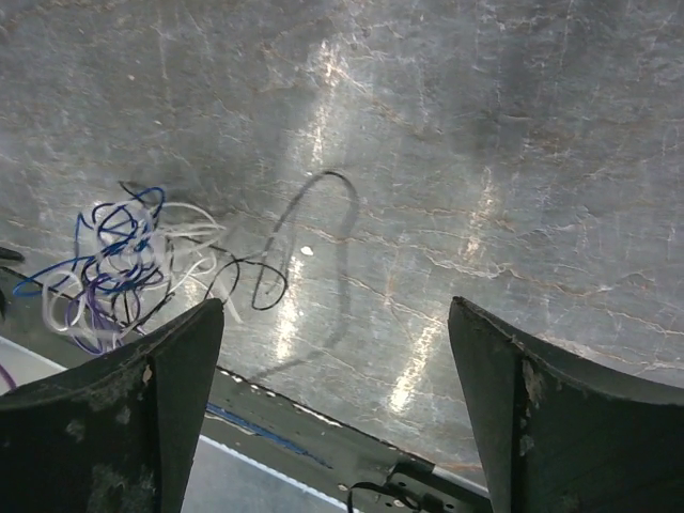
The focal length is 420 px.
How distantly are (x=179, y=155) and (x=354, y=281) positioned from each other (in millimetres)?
128

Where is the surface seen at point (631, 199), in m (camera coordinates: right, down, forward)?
(0.123, -0.025, 0.175)

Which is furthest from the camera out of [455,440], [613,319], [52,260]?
[52,260]

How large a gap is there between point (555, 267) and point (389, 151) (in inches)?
3.90

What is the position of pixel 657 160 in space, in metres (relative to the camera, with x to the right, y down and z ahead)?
(0.127, -0.038, 0.165)

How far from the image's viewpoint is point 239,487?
1.509ft

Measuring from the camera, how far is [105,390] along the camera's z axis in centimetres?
7.6

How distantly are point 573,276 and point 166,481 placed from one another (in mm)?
192

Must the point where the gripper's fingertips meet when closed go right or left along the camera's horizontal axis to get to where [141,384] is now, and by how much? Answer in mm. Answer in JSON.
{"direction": "left", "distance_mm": 40}

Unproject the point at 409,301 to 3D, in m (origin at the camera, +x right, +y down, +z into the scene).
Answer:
(0.041, 0.026, 0.245)

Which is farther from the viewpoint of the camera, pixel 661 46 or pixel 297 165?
pixel 297 165

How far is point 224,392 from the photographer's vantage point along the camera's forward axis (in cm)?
36.7

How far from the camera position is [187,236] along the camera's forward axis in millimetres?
280

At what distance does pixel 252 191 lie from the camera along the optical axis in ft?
0.79

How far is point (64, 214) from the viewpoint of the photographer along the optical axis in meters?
0.31

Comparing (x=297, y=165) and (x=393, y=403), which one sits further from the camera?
(x=393, y=403)

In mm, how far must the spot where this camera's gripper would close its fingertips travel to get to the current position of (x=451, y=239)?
93

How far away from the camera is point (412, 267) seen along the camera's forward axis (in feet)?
0.76

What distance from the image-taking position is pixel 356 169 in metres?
0.21

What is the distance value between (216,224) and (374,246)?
104mm

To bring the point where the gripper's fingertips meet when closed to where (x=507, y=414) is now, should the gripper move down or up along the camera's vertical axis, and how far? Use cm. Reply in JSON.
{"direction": "down", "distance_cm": 1.9}

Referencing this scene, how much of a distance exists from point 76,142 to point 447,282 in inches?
9.82

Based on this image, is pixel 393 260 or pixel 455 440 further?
pixel 455 440

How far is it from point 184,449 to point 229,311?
19.8 centimetres

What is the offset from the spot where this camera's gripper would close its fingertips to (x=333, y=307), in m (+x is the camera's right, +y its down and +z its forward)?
(-0.002, 0.014, 0.119)

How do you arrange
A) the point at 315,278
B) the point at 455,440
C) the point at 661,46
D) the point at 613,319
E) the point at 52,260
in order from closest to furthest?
the point at 661,46 → the point at 613,319 → the point at 315,278 → the point at 455,440 → the point at 52,260

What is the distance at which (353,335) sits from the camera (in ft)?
0.91
